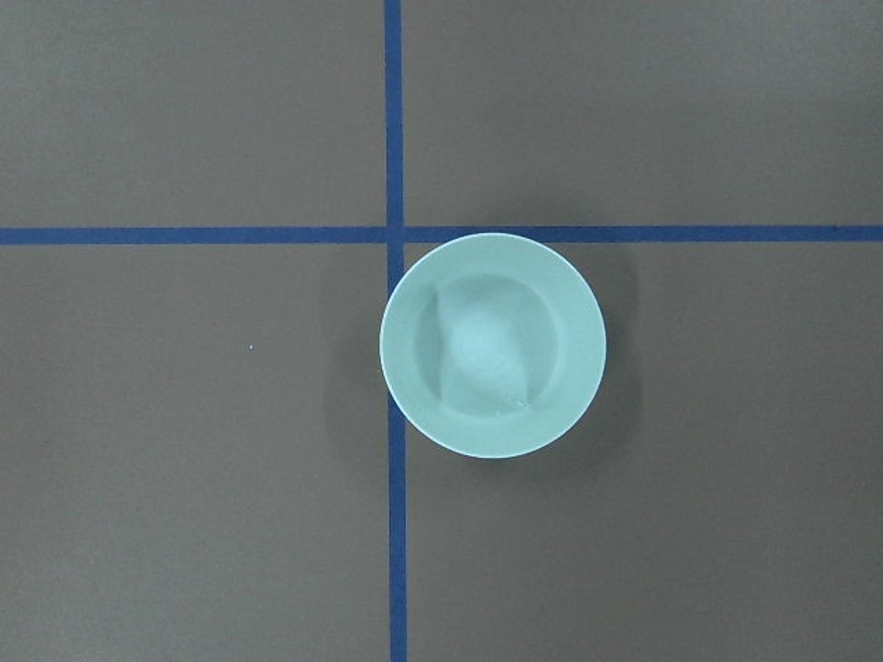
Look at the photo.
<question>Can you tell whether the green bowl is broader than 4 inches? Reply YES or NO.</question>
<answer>YES</answer>
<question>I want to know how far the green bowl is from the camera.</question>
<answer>roughly 15.0 inches</answer>
